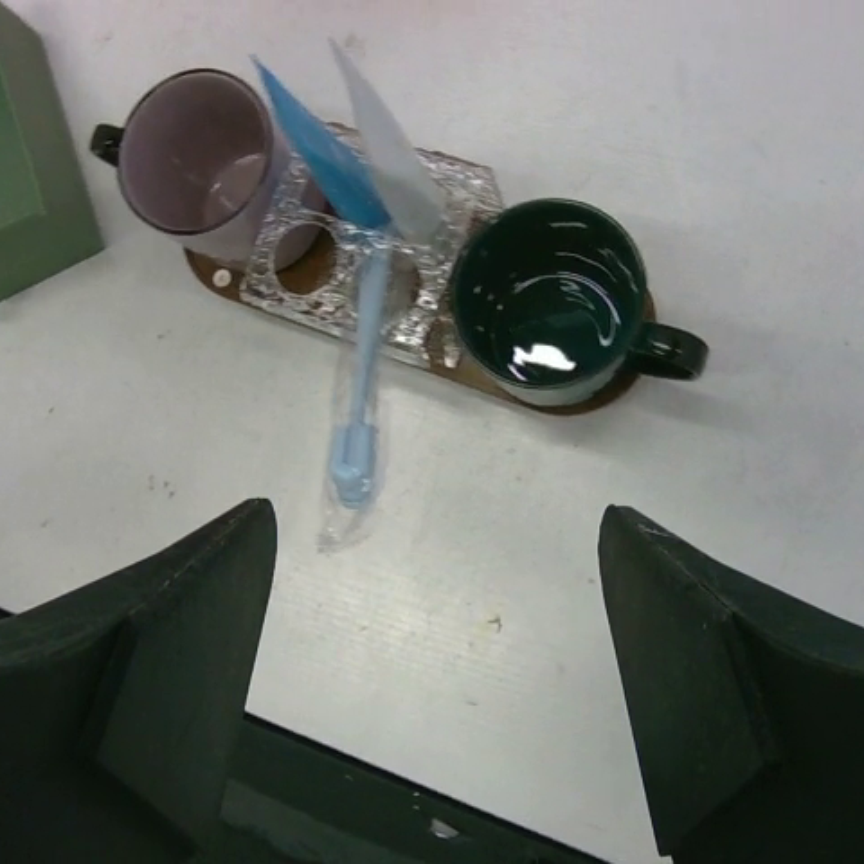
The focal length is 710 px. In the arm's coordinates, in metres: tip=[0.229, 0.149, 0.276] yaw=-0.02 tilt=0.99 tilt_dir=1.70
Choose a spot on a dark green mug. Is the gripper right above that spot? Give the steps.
Dark green mug: pixel (549, 283)
Going straight down, the gripper lands at: (544, 512)
Error right in the image ≈ 0.007 m
Error up in the image ≈ 0.126 m
Image right, in the arm's axes = (cos(yaw), sin(yaw)) = (cos(-0.02), sin(-0.02)) = (1.000, -0.020)
Image up, in the arm's axes = (-sin(yaw), cos(yaw)) = (0.020, 1.000)
Move = error right * image right + error up * image up = 0.007 * (1.000, -0.020) + 0.126 * (0.020, 1.000) = (0.010, 0.126) m
Goal = tip + move = (0.229, 0.149) + (0.010, 0.126) = (0.239, 0.275) m
Distance to move = sqrt(0.010^2 + 0.126^2) = 0.126 m
Lined up (within 0.02 m)? 0.126 >= 0.02, so no
